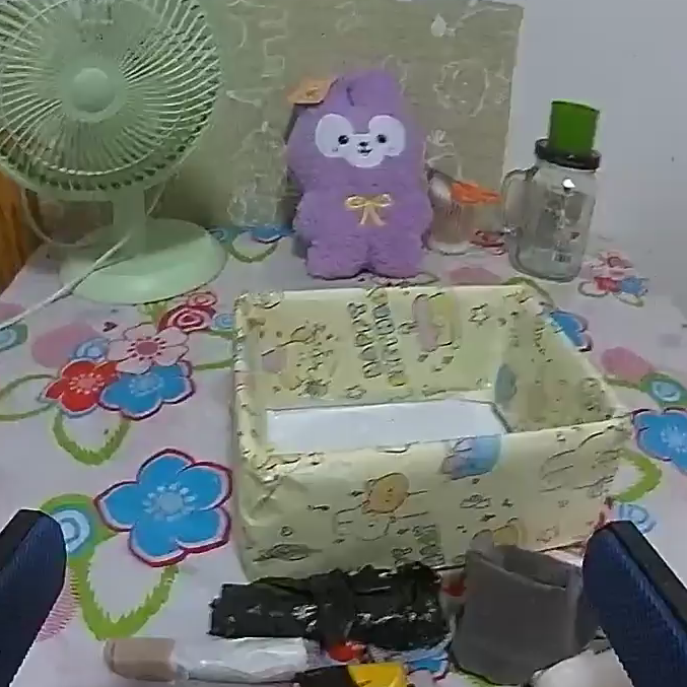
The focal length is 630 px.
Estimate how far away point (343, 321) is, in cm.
39.9
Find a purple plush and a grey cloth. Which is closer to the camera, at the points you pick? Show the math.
Purple plush: at (360, 177), depth ≈ 59.7 cm
Grey cloth: at (512, 608), depth ≈ 25.4 cm
Comparison: 25.4 < 59.7
Closer to the camera: grey cloth
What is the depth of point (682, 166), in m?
0.724
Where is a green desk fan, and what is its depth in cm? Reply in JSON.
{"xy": [96, 116], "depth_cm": 43.6}
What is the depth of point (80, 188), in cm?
48.8
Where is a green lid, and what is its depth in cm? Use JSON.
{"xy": [572, 127], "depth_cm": 56.7}
